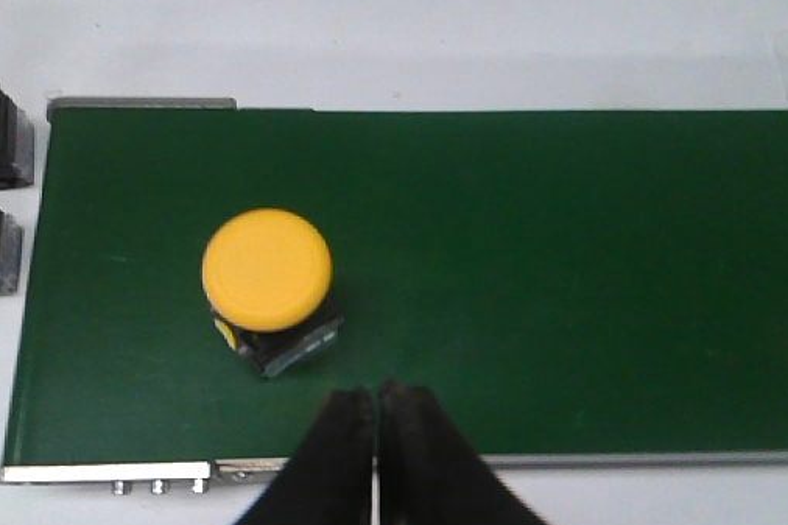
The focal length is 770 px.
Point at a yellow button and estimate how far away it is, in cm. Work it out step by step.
Position in the image: (267, 260)
Endpoints: (203, 270), (330, 270)
Apparent span = 330 - 203 = 127 px
Physical span ≈ 4.2 cm
Depth = focal length * physical span / apparent span = 770 * 4.2 / 127 = 25.5 cm
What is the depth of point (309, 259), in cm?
25.4
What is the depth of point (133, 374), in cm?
29.2
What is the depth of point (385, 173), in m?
0.325
